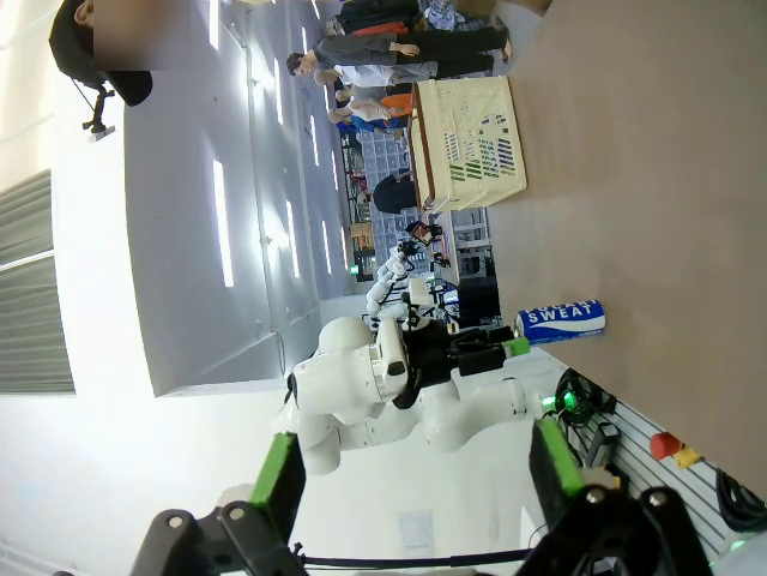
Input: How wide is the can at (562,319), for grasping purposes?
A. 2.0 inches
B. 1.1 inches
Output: A
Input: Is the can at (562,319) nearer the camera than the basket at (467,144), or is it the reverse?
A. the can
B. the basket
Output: A
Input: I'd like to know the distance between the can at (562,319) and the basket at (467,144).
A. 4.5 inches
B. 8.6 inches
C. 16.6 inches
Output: C
